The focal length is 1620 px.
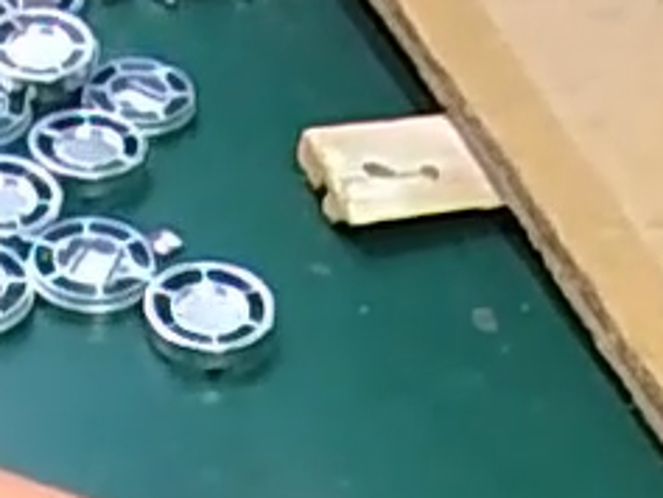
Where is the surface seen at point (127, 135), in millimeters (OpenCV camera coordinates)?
(-70, -39, 549)

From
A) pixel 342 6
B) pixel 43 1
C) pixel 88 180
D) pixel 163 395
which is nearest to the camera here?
pixel 163 395

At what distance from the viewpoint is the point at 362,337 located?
507mm

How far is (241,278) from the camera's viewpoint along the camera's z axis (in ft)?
1.627

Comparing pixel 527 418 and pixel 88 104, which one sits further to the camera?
pixel 88 104

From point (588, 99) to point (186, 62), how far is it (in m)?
0.144

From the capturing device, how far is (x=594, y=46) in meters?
0.613

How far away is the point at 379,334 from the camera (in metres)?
0.508

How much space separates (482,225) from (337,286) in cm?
5.6

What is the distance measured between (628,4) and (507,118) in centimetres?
11.3

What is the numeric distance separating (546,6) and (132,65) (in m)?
0.160

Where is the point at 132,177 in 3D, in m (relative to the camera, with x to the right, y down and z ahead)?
(-0.066, -0.024, 0.537)

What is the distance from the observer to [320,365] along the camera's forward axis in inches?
19.51

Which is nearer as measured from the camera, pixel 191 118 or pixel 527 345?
pixel 527 345

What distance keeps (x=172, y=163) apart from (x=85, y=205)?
4.5 centimetres

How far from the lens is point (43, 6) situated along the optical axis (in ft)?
1.915

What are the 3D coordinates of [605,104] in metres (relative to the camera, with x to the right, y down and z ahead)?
(0.096, -0.050, 0.579)

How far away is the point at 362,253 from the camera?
532 millimetres

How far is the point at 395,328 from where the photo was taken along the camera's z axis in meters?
0.512

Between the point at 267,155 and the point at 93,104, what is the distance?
0.205ft

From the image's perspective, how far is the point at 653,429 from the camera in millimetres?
483

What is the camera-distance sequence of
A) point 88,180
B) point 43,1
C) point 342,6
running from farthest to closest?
point 342,6 > point 43,1 > point 88,180

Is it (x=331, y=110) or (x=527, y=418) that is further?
(x=331, y=110)
